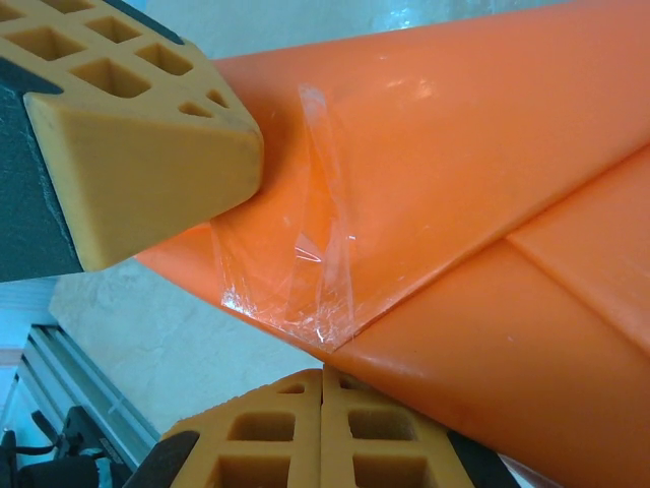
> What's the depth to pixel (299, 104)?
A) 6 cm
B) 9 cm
B
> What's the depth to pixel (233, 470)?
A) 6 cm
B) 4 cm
A
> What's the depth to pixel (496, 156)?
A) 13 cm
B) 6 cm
B
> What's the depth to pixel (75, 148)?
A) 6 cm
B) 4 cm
A
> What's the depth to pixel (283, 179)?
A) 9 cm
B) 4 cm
A
